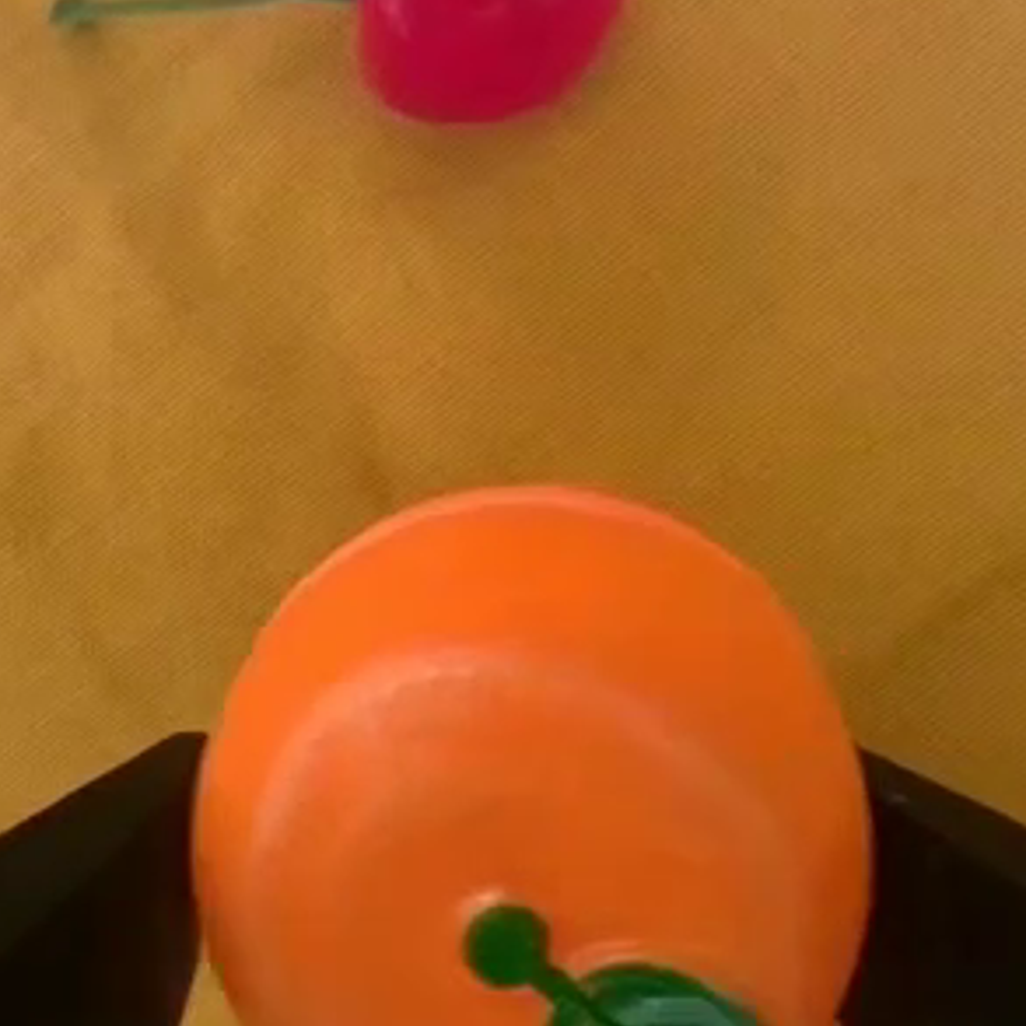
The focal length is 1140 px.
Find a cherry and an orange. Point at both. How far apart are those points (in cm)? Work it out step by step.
Cherry: pixel (481, 22), depth ≈ 9.5 cm
Orange: pixel (527, 730), depth ≈ 7.5 cm
Offset across the image ≈ 5.7 cm
Depth offset = 9.5 - 7.5 = 2.0 cm
Total distance = sqrt(offset across the image^2 + depth offset^2) = sqrt(5.7^2 + 2.0^2) = 6.0 cm
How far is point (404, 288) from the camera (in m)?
0.113
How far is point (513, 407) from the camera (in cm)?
11.3
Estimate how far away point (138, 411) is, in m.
0.116
